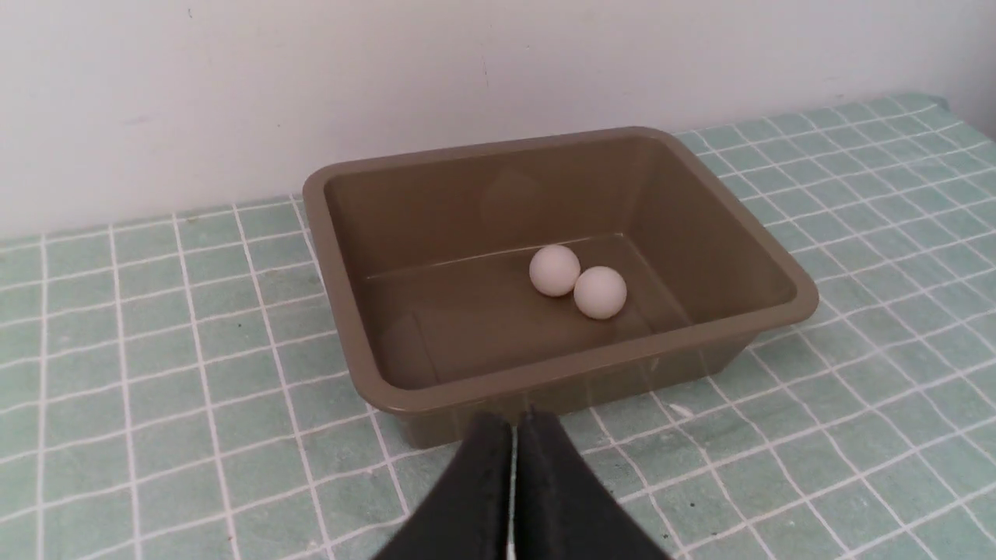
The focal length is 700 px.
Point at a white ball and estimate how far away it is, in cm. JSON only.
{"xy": [555, 265], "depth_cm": 53.1}
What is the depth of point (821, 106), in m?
0.84
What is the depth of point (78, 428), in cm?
43.4
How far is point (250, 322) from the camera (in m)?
0.51
